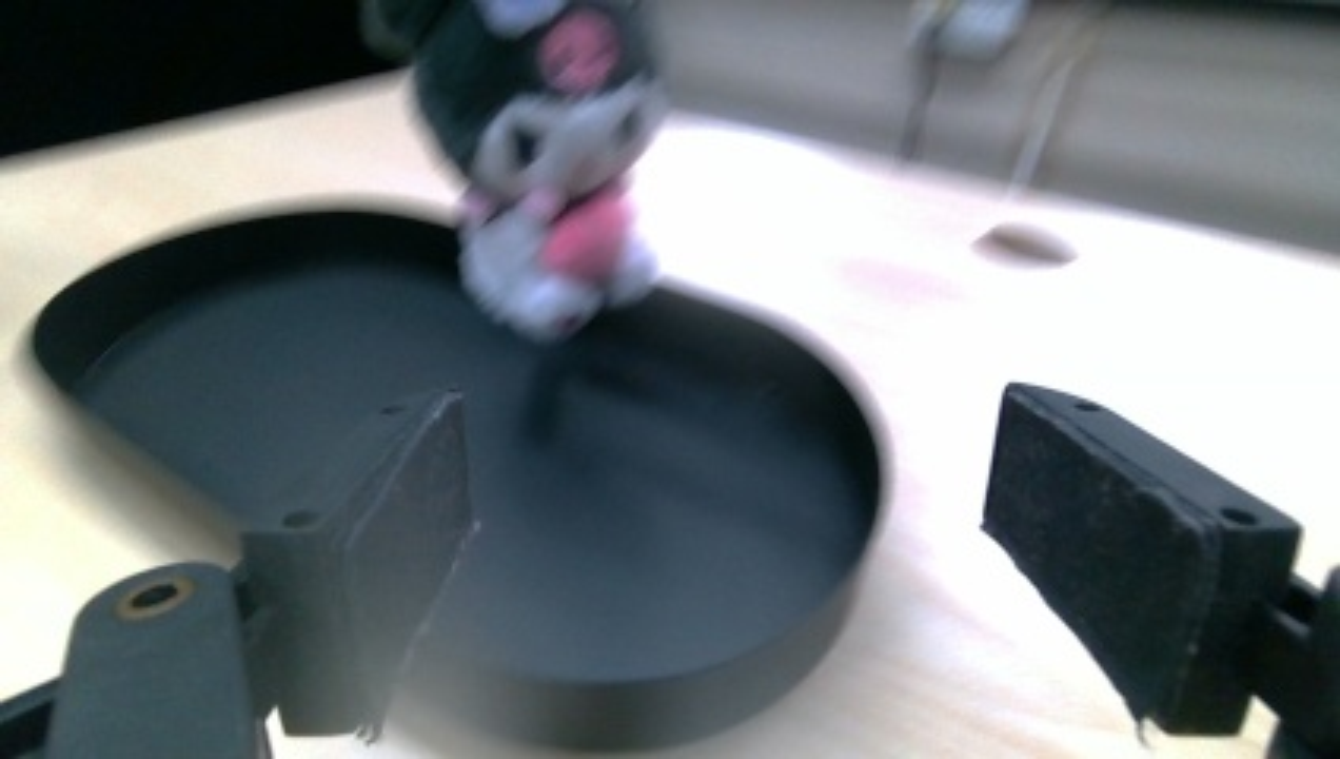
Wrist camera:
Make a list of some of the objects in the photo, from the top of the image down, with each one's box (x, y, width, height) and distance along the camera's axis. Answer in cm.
plush toy: [363, 0, 304, 342]; 17.0 cm
black oval tray: [35, 209, 847, 541]; 20.8 cm

